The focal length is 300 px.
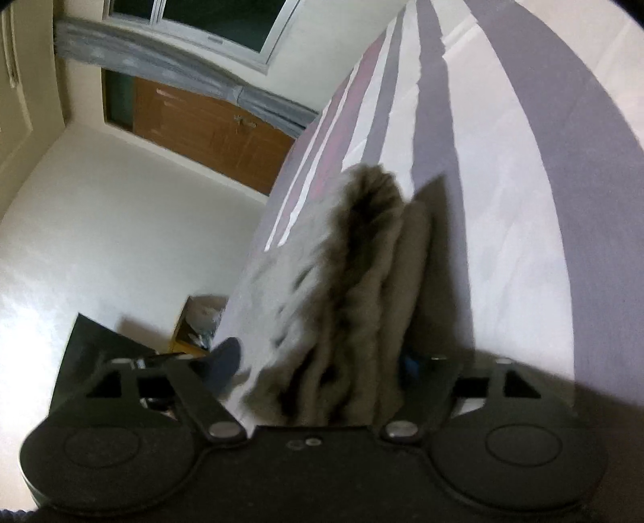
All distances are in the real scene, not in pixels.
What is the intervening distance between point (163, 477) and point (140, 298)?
2309 millimetres

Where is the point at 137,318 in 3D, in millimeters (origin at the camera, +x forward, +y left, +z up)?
(1871, 1365, -326)

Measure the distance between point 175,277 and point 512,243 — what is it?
231.5 centimetres

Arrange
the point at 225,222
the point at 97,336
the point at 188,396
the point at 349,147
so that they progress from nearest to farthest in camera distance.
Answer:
the point at 188,396 → the point at 349,147 → the point at 97,336 → the point at 225,222

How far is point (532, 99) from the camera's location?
0.13m

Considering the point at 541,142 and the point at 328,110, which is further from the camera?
the point at 328,110

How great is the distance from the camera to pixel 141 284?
1.95m

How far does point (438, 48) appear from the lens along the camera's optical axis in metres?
0.28

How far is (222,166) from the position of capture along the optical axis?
2.30 m

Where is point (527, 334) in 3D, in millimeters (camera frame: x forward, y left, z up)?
(101, -87, -25)

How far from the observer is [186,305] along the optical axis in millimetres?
1982

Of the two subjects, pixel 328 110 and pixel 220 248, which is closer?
pixel 328 110

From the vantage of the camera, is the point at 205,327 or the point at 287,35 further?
the point at 205,327

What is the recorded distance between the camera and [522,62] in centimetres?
13.9

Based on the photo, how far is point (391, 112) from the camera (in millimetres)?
347

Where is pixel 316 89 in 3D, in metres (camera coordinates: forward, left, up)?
(1.546, 0.027, 1.117)

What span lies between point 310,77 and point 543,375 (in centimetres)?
185.0

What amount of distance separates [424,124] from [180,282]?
86.64 inches

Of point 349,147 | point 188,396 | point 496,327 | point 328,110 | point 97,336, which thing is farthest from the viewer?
point 97,336

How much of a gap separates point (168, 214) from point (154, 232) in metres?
0.19

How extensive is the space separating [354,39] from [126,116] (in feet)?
6.59

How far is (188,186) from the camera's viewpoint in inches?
91.83

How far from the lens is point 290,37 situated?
4.152 feet
